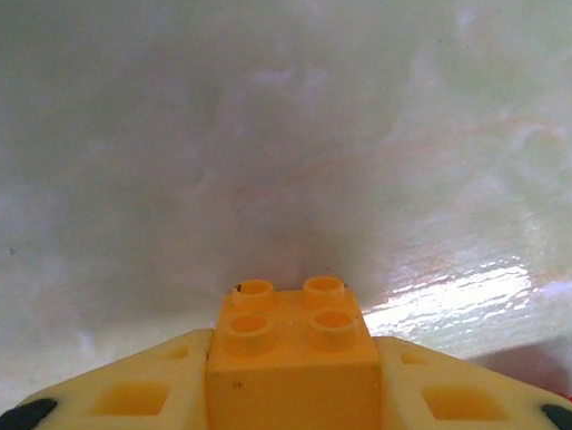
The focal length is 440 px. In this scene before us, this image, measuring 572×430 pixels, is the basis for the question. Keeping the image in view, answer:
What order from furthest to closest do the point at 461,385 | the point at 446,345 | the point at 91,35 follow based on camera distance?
the point at 446,345
the point at 91,35
the point at 461,385

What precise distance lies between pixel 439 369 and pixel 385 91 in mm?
58

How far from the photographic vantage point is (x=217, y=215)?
103 millimetres

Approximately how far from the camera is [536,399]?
0.07m

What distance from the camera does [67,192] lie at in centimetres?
10.0

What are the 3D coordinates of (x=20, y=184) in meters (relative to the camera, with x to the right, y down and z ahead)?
(-0.060, -0.007, 0.099)

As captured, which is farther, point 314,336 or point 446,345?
point 446,345

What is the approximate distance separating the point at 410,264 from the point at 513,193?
3.1 centimetres

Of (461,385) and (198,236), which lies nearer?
(461,385)

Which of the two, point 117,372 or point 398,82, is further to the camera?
point 398,82

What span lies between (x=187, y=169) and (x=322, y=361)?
0.169 ft

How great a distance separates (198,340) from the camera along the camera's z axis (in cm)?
8.7

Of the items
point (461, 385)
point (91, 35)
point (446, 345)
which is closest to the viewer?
point (461, 385)

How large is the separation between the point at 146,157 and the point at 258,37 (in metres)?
0.04

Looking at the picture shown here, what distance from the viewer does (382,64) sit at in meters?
0.10

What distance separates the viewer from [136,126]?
0.10 meters

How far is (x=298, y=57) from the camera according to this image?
0.309 ft

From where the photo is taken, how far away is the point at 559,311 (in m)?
0.12

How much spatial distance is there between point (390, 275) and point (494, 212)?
0.098ft

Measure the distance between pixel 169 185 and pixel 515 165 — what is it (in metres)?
0.08

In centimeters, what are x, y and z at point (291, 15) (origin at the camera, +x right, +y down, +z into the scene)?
(0.1, -4.3, 9.2)

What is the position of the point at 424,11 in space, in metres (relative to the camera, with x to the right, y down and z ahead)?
(0.030, -0.044, 0.093)

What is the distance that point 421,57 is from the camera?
3.76 inches
